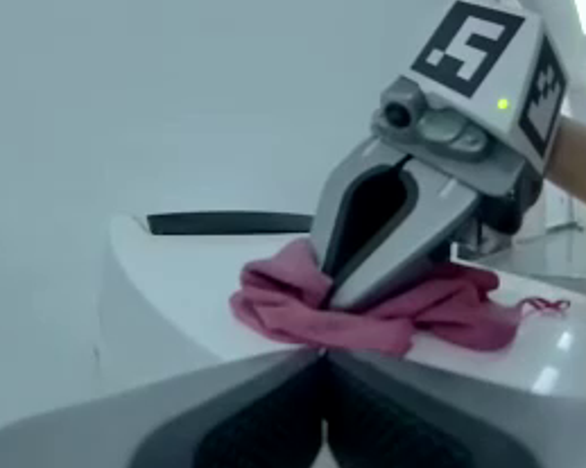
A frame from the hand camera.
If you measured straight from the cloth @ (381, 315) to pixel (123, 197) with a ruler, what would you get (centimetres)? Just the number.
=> 55
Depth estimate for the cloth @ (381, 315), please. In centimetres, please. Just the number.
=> 17
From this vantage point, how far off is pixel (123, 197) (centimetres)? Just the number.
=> 58
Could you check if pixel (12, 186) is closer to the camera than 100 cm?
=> Yes.
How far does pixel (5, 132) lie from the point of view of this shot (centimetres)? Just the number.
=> 43
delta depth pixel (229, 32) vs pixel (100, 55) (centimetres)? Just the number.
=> 16
